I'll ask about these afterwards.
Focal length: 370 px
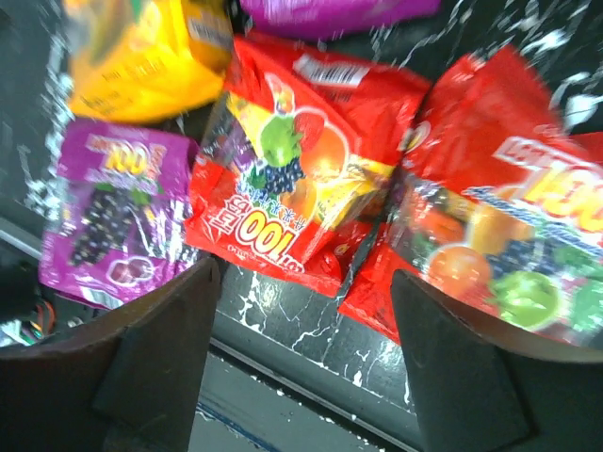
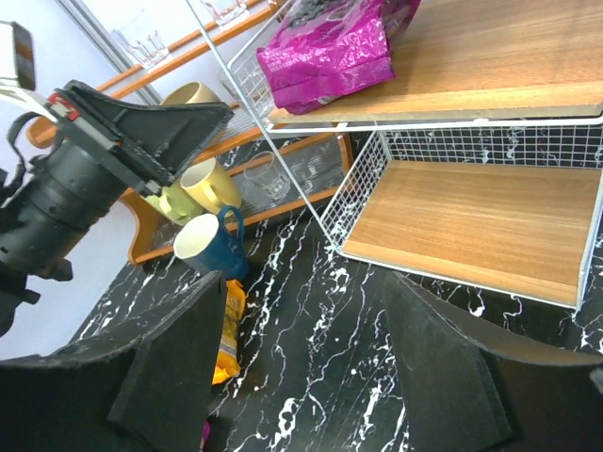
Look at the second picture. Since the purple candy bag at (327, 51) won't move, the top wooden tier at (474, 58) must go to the left in the image to meet it.
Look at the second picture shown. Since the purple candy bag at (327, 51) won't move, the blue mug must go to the right in the image to meet it.
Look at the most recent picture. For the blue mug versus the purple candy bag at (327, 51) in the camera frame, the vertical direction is down.
